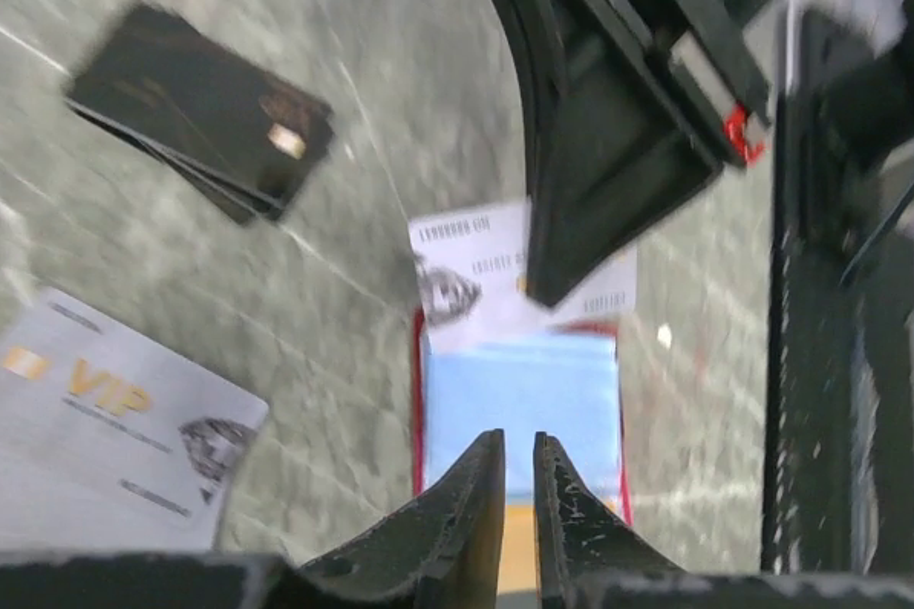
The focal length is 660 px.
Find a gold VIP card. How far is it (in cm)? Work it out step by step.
Position in the image: (81, 397)
Opposite edges: (69, 479), (141, 335)
Apparent span = √((141 − 69)² + (479 − 335)²) = 161 px
Physical span ≈ 5.5 cm
Depth = focal length × physical span / apparent span = 660 × 5.5 / 161 = 22.5 cm
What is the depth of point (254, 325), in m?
0.265
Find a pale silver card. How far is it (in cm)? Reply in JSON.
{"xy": [469, 244], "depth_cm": 23.7}
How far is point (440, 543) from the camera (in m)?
0.085
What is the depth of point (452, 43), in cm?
33.6
